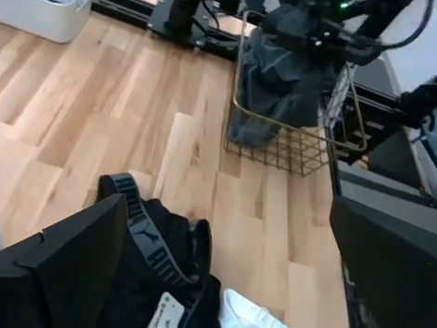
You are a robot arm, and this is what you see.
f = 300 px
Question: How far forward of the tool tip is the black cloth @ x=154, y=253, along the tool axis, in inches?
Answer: ~7.9 in

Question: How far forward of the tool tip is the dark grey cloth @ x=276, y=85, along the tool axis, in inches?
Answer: ~15.1 in

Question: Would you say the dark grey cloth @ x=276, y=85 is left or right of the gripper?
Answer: right

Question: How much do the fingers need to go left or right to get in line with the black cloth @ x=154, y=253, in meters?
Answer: left: 0.068 m

